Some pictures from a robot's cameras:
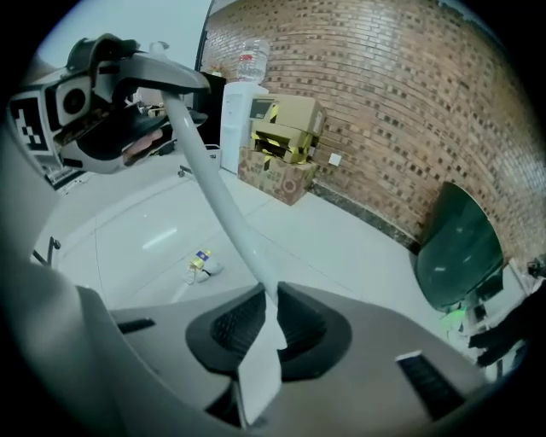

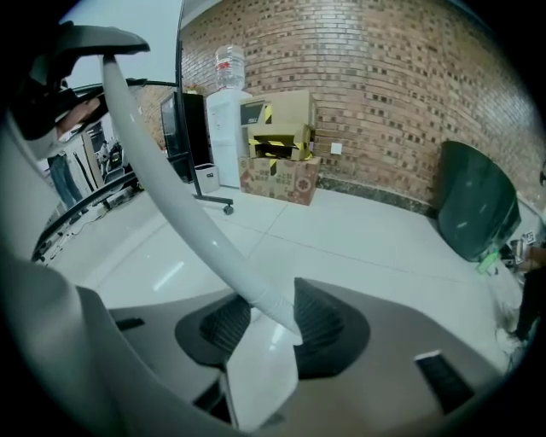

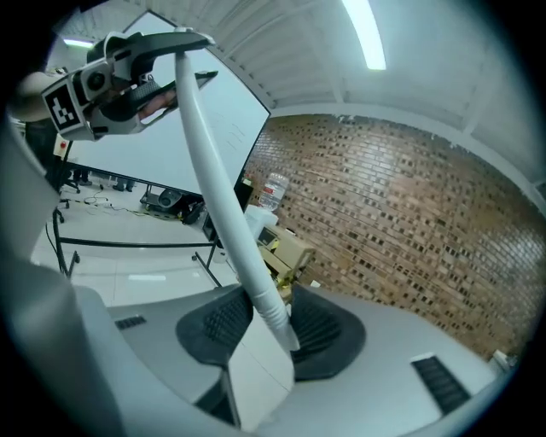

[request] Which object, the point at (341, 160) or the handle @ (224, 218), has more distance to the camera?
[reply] The point at (341, 160), by depth.
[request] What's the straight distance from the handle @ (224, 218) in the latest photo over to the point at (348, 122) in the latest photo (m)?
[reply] The distance is about 1.909 m.
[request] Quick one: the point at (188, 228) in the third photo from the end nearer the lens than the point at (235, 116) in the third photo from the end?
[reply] Yes.
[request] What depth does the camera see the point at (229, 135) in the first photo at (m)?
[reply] Approximately 1.022 m.
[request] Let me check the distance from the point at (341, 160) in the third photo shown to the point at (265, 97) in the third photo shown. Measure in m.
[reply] I'd say 2.119 m.
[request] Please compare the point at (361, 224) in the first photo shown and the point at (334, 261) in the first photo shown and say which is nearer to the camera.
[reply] It looks like the point at (334, 261) in the first photo shown is nearer.
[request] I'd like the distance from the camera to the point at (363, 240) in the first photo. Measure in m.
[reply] About 0.846 m from the camera.
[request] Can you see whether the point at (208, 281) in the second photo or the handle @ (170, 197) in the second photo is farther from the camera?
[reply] That would be the point at (208, 281) in the second photo.
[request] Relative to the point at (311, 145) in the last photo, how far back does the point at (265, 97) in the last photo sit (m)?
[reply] Roughly 0.517 m.
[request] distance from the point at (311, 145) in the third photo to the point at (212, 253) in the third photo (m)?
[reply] It comes to 1.736 m.
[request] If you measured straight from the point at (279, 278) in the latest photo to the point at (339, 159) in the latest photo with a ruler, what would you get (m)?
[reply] 1.394 m
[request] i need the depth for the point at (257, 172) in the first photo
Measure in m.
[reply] Roughly 1.011 m.
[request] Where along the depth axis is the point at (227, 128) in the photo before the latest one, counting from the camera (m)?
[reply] Depth: 0.867 m.
